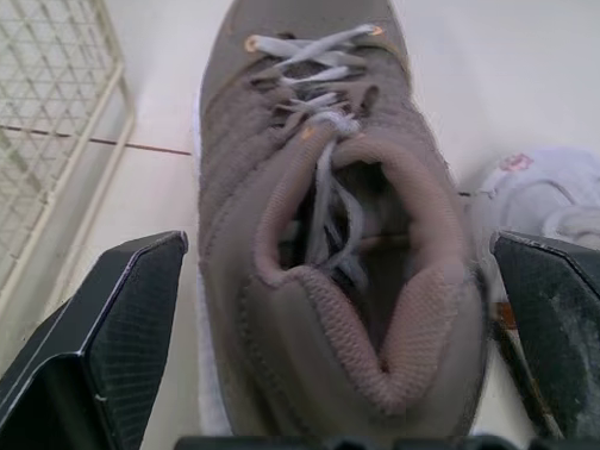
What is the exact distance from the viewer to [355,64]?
5.44 inches

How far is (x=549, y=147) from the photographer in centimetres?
22.6

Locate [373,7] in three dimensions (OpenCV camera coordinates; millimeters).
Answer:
(26, -76, 163)

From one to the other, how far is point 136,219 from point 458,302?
0.556 feet

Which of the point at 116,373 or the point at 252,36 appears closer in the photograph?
the point at 116,373

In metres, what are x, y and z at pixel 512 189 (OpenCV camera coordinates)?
(0.088, -0.015, 0.193)

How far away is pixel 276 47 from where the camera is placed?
0.484 feet

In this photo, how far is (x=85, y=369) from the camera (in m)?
0.060

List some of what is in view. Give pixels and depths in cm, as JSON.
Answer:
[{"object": "white shoe", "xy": [560, 197], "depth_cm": 18.8}]

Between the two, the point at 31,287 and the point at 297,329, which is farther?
the point at 31,287

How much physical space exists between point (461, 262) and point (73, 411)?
6.9 centimetres

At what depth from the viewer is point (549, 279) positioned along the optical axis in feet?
0.266

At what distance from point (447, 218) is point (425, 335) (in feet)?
0.090

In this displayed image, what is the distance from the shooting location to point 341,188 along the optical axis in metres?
0.091

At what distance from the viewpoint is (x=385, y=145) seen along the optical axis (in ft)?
0.309

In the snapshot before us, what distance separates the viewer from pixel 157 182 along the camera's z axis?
227 millimetres

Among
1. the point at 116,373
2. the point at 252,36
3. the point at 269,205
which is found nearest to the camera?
the point at 116,373

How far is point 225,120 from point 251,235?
5.0 centimetres
